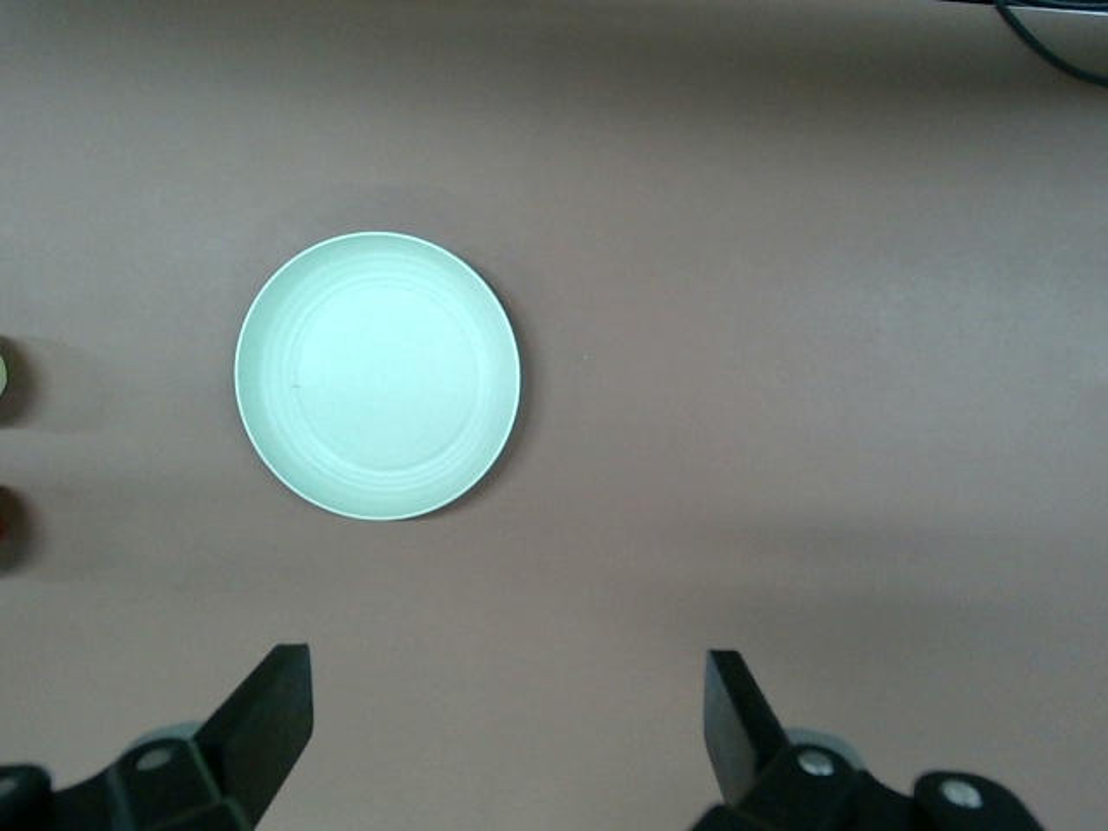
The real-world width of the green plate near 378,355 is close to 9.0 inches.
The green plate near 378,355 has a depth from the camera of 21.4 inches.
